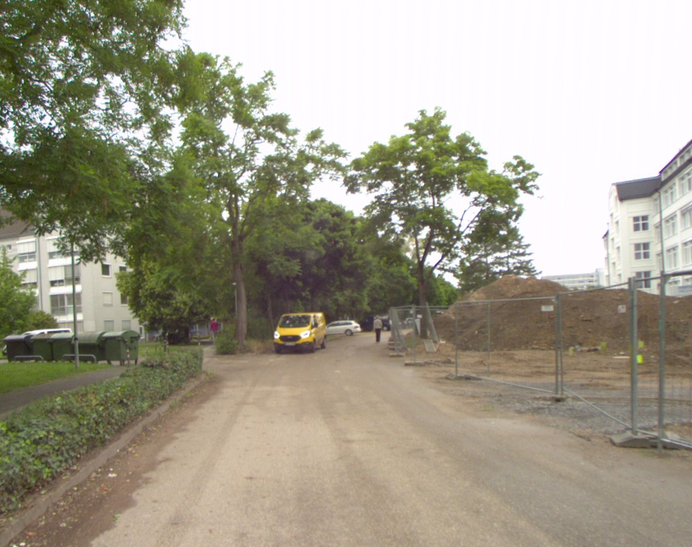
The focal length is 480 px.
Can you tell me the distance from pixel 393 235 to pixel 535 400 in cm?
1917

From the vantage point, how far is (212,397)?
10535 millimetres

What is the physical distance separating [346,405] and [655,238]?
256 feet

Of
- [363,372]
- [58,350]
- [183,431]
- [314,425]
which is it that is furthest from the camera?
[58,350]

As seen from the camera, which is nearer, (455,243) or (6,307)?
(455,243)

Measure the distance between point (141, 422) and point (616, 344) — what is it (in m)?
17.3

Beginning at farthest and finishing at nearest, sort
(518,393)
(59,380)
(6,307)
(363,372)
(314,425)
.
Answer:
1. (6,307)
2. (363,372)
3. (59,380)
4. (518,393)
5. (314,425)

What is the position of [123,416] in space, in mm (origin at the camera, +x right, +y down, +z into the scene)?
(-3164, 1997, 6166)

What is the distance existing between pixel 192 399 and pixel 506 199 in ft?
52.9

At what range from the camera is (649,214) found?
75.5 m

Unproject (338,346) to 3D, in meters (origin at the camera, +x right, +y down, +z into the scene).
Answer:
(-0.63, 4.27, 27.57)

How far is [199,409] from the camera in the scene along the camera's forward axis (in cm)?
897

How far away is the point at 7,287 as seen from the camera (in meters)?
35.3

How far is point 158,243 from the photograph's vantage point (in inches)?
301

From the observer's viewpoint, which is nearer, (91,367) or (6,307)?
(91,367)

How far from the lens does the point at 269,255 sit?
2515cm

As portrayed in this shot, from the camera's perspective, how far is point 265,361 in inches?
783

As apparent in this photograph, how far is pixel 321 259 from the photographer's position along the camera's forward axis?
34.4 m

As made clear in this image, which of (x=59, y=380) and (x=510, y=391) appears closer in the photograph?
(x=510, y=391)

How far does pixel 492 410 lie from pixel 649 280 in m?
81.3

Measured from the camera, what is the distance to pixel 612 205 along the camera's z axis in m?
83.9

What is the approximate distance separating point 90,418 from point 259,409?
446 centimetres

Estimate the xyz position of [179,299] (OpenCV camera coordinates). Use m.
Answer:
(-13.04, 2.00, 35.32)
